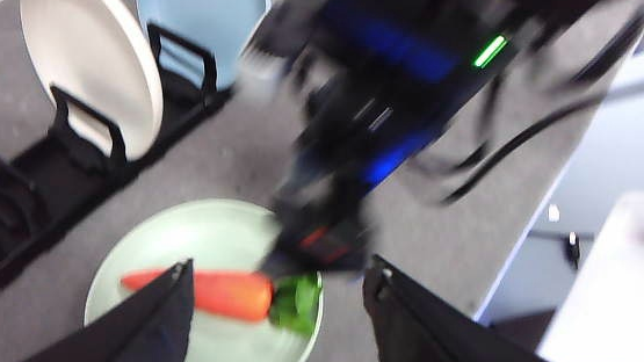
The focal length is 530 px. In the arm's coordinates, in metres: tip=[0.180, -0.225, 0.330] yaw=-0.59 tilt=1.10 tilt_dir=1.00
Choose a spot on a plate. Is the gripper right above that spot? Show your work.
Plate: pixel (239, 238)
Where the gripper would land: below the picture
Offset right in the picture: about -0.055 m
Offset up in the picture: about 0.224 m
Picture right, in the arm's axes = (cos(yaw), sin(yaw)) = (cos(-0.59), sin(-0.59)) = (0.831, -0.556)
Picture up, in the arm's axes = (-sin(yaw), cos(yaw)) = (0.556, 0.831)
Move = offset right * picture right + offset up * picture up = -0.055 * (0.831, -0.556) + 0.224 * (0.556, 0.831) = (0.079, 0.217) m
Goal = tip + move = (0.180, -0.225) + (0.079, 0.217) = (0.259, -0.008) m
Distance to move = sqrt(0.079^2 + 0.217^2) = 0.231 m
Lined up (within 0.02 m)? 0.231 >= 0.02, so no
